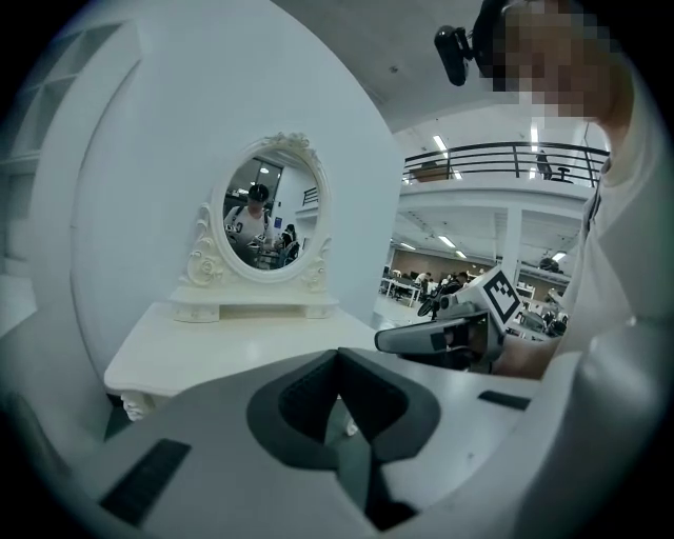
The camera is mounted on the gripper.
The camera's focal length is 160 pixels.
[INFO] the point at column 342, row 328 camera distance: 0.727 m
[INFO] the point at column 477, row 326 depth estimate: 0.138 m
[INFO] camera-nearest of the point at column 441, row 194 and the point at column 232, row 327: the point at column 232, row 327
